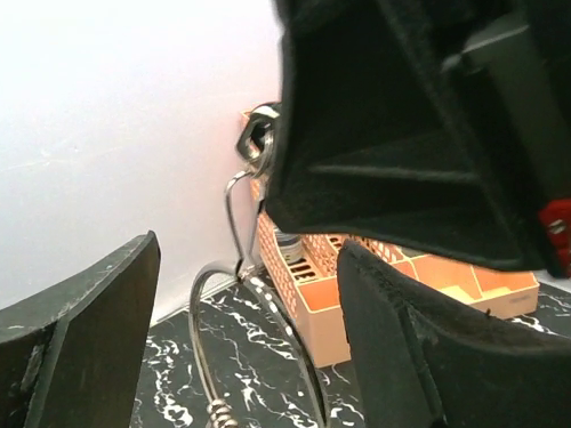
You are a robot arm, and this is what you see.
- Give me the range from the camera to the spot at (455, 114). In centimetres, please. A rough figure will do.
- 7 centimetres.
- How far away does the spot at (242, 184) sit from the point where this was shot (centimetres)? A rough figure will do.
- 79 centimetres.
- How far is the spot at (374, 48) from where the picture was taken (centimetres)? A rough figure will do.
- 8 centimetres.
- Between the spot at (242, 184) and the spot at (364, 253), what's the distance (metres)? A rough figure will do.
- 0.67 metres.
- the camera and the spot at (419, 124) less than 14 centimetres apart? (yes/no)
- Yes.
